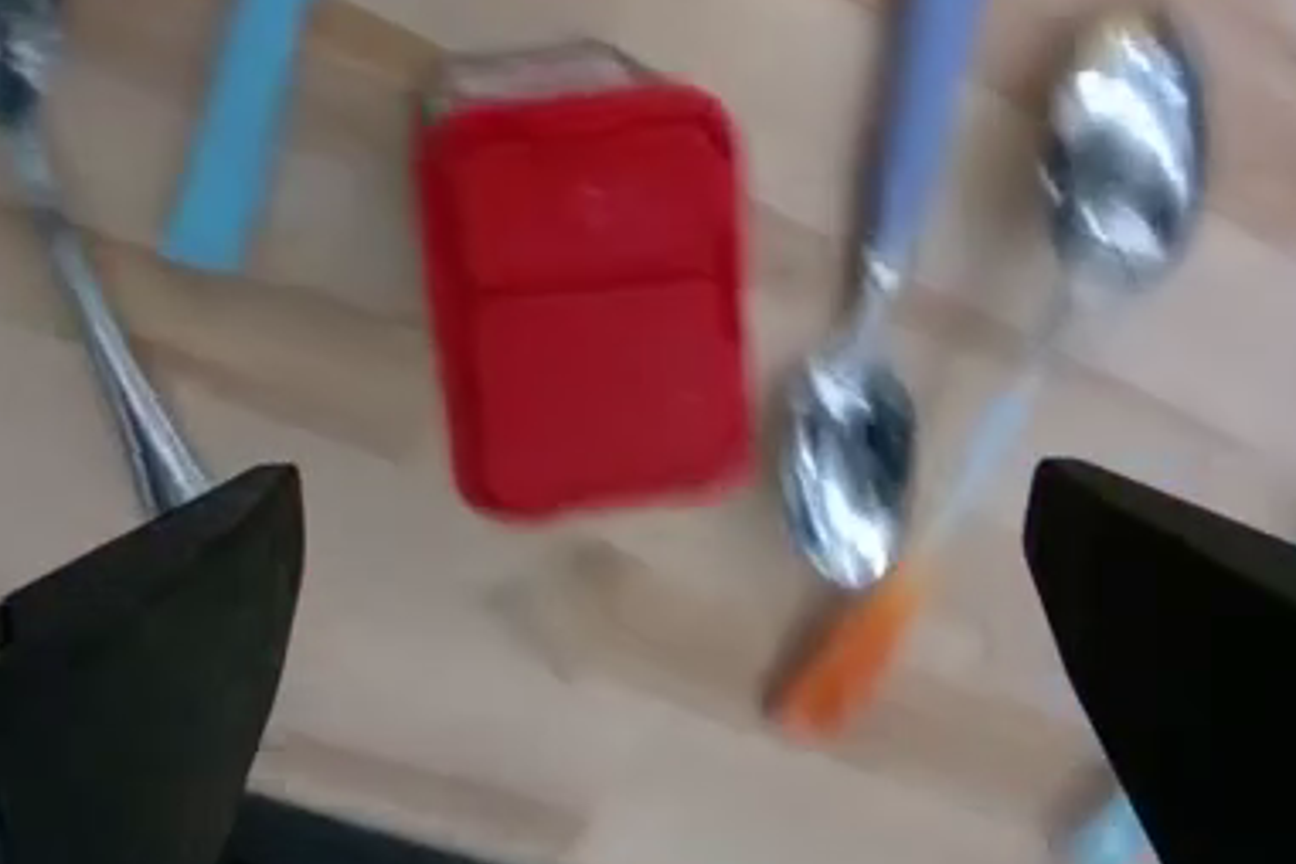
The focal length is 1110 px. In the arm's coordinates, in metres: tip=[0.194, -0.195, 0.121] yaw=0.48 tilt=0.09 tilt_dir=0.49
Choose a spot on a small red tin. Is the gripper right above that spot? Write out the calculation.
Small red tin: at (586, 301)
Where the gripper would land: (602, 311)
Error right in the image ≈ -0.002 m
Error up in the image ≈ 0.002 m
Image right, in the arm's axes = (cos(yaw), sin(yaw)) = (cos(0.48), sin(0.48)) = (0.887, 0.462)
Image up, in the arm's axes = (-sin(yaw), cos(yaw)) = (-0.462, 0.887)
Move = error right × image right + error up × image up = -0.002 × (0.887, 0.462) + 0.002 × (-0.462, 0.887) = (-0.003, 0.001) m
Target = tip + move = (0.194, -0.195) + (-0.003, 0.001) = (0.191, -0.194) m
Distance to move = √((-0.003)² + 0.001²) = 0.003 m
Lined up (within 0.02 m)? 0.003 < 0.02, so yes
